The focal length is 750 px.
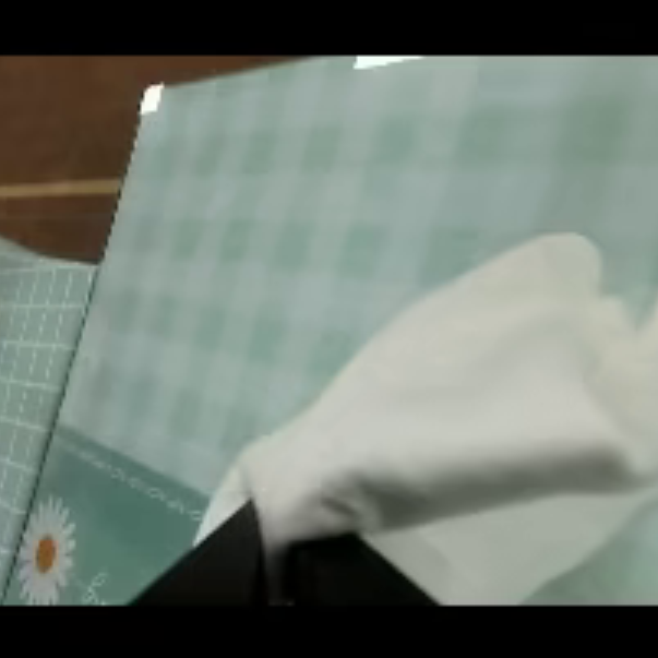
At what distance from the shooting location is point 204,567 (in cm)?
14.1

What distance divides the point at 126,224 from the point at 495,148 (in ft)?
1.452

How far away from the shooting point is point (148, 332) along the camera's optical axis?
730mm

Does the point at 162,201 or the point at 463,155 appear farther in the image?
the point at 162,201

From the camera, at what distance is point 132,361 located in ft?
2.416

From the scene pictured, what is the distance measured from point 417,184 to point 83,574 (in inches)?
18.89

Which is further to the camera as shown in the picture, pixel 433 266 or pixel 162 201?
pixel 162 201

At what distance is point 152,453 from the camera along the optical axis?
67.7 cm

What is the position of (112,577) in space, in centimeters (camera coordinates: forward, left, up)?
(67.1, 19.9, -23.0)

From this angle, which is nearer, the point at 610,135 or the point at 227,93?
the point at 610,135

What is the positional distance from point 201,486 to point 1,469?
39.0 cm

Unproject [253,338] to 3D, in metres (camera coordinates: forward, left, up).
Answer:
(0.624, 0.063, -0.008)

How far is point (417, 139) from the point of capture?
0.557m

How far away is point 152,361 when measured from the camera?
0.713 metres

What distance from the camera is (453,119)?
53.9cm

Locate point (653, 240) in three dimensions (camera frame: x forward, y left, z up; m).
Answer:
(0.427, -0.175, 0.047)

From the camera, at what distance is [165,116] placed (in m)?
0.804

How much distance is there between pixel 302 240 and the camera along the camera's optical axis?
61.3 centimetres

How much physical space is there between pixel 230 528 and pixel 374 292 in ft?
1.303

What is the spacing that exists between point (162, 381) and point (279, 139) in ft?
0.803

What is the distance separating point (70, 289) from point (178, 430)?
0.308m
